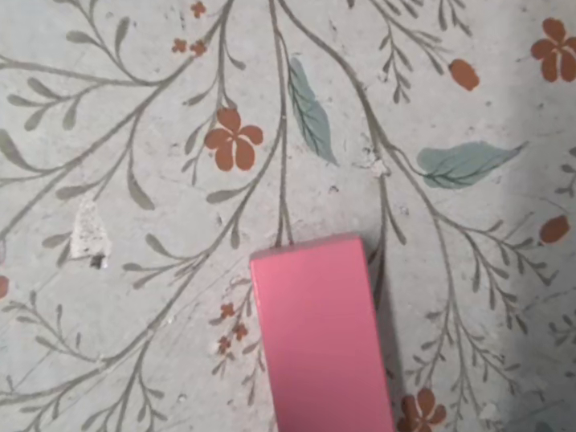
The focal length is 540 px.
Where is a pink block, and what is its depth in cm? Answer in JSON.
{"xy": [325, 375], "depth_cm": 13.2}
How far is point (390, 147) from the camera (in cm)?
15.1
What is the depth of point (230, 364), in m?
0.145
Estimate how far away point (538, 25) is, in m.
0.156
